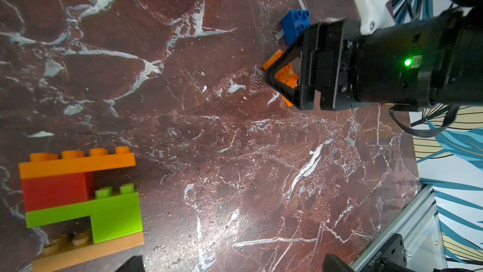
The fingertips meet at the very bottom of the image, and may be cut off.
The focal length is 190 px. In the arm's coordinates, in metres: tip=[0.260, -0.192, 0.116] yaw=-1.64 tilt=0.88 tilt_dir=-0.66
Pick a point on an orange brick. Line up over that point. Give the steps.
Orange brick: at (44, 166)
Going straight down, the gripper lands at: (173, 235)
Error right in the image ≈ -0.095 m
Error up in the image ≈ 0.052 m
Image right, in the arm's axes = (cos(yaw), sin(yaw)) = (cos(-1.64), sin(-1.64)) = (-0.069, -0.998)
Image up, in the arm's axes = (-sin(yaw), cos(yaw)) = (0.998, -0.069)
Move = error right × image right + error up × image up = -0.095 × (-0.069, -0.998) + 0.052 × (0.998, -0.069) = (0.058, 0.091) m
New position = tip + move = (0.260, -0.192) + (0.058, 0.091) = (0.318, -0.101) m
Length of the move = √(0.058² + 0.091²) = 0.108 m
Lined up to begin with (within 0.02 m)? 0.108 ≥ 0.02, so no
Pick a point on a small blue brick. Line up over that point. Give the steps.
Small blue brick: at (295, 21)
Going straight down, the gripper lands at: (173, 235)
Error right in the image ≈ 0.128 m
Error up in the image ≈ 0.250 m
Image right, in the arm's axes = (cos(yaw), sin(yaw)) = (cos(-1.64), sin(-1.64)) = (-0.069, -0.998)
Image up, in the arm's axes = (-sin(yaw), cos(yaw)) = (0.998, -0.069)
Move = error right × image right + error up × image up = 0.128 × (-0.069, -0.998) + 0.250 × (0.998, -0.069) = (0.241, -0.145) m
New position = tip + move = (0.260, -0.192) + (0.241, -0.145) = (0.501, -0.337) m
Length of the move = √(0.241² + (-0.145)²) = 0.281 m
Lined up to begin with (within 0.02 m)? 0.281 ≥ 0.02, so no
